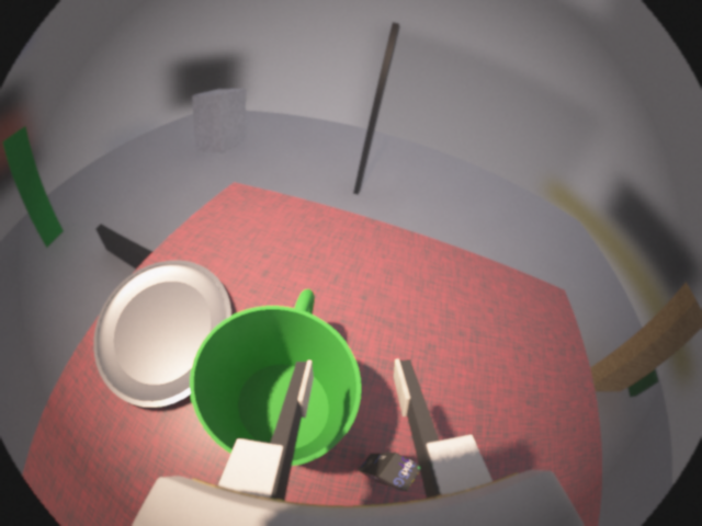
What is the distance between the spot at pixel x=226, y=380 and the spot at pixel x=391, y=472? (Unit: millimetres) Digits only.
133
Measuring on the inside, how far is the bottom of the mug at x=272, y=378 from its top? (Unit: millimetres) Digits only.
83
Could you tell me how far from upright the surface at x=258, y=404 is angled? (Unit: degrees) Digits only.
90
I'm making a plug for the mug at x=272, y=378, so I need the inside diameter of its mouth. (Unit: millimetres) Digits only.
93
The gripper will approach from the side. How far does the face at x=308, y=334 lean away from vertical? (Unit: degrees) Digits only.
3
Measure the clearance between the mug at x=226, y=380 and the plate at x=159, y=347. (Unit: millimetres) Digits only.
26
